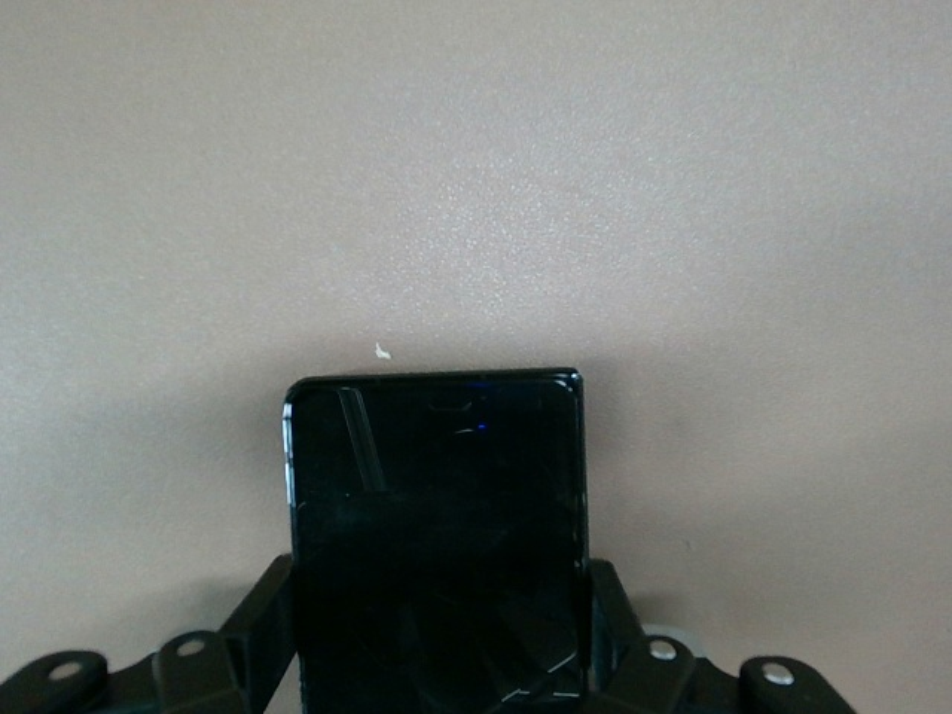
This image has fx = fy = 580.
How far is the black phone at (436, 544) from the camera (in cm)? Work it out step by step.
Physical span ≈ 6.9 cm
Edges: (293, 549), (586, 539)
Apparent span = sqrt((586 - 293)^2 + (549 - 539)^2) = 293 px
Depth = focal length * physical span / apparent span = 580 * 6.9 / 293 = 13.7 cm
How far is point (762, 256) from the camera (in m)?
0.14
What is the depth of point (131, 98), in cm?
14.0
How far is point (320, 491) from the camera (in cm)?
13.4
